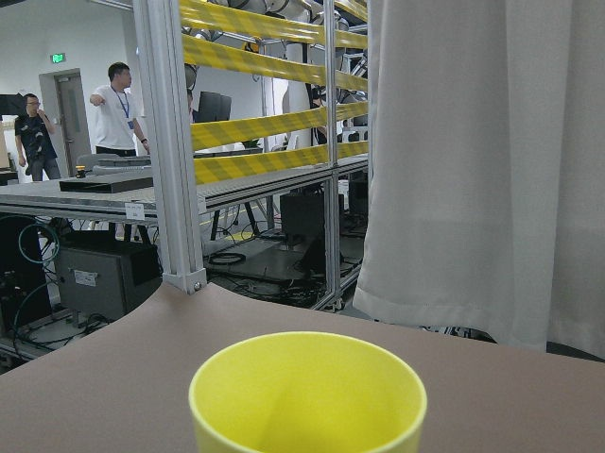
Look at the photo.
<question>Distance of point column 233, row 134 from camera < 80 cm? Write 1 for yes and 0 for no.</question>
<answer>0</answer>
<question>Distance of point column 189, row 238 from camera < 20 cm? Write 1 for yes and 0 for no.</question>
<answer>0</answer>
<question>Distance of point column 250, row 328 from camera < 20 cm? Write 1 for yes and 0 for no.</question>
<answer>0</answer>
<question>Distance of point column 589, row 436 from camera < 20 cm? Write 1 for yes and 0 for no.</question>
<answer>0</answer>
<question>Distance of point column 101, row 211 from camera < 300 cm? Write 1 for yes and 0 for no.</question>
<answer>1</answer>
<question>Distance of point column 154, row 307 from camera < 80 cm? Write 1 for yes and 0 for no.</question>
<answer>1</answer>
